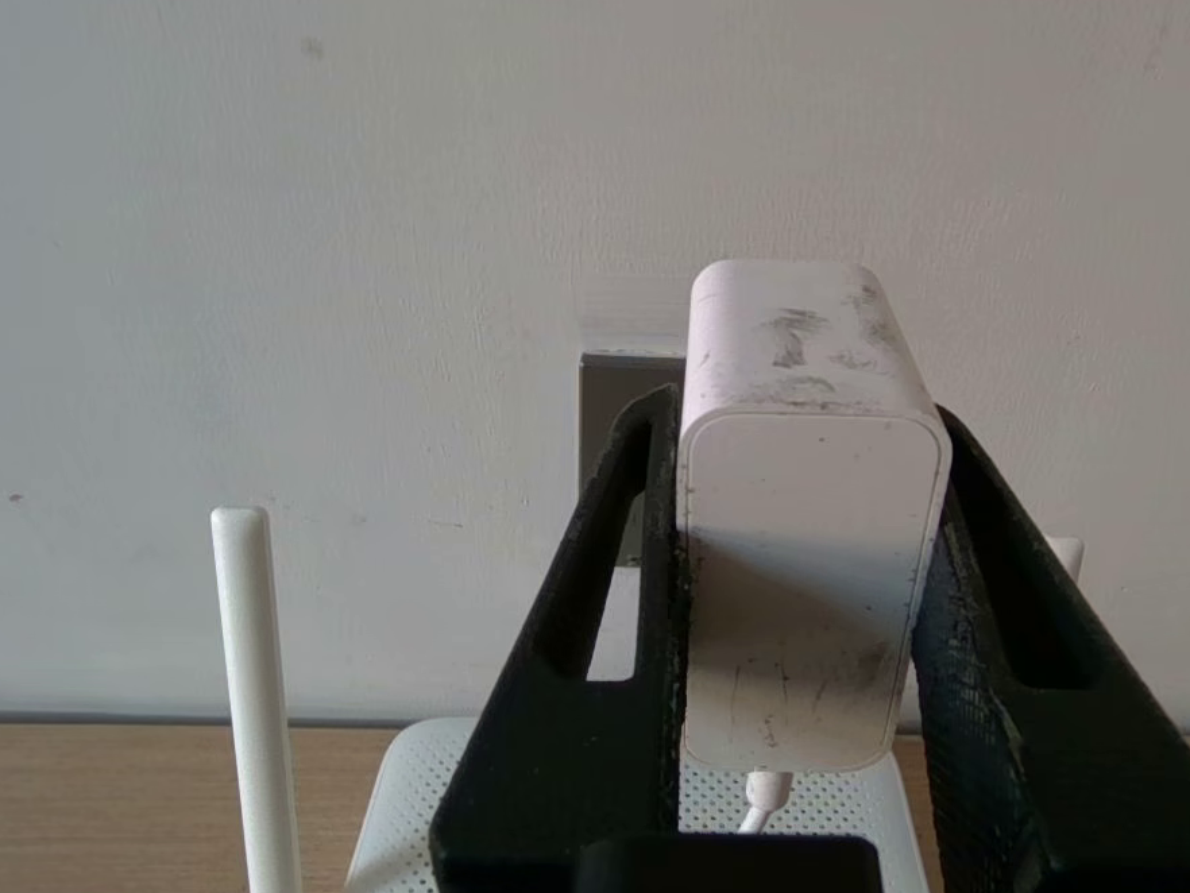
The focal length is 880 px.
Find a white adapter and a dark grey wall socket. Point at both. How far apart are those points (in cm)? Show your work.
White adapter: pixel (815, 444), depth ≈ 9.0 cm
Dark grey wall socket: pixel (618, 377), depth ≈ 29.5 cm
Difference in the image plane ≈ 4.9 cm
Depth difference = 29.5 - 9.0 = 20.5 cm
Distance = √(difference in the image plane² + depth difference²) = √(4.9² + 20.5²) = 21.1 cm
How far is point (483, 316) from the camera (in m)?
0.284
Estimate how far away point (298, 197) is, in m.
0.259
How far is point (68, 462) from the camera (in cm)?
29.6
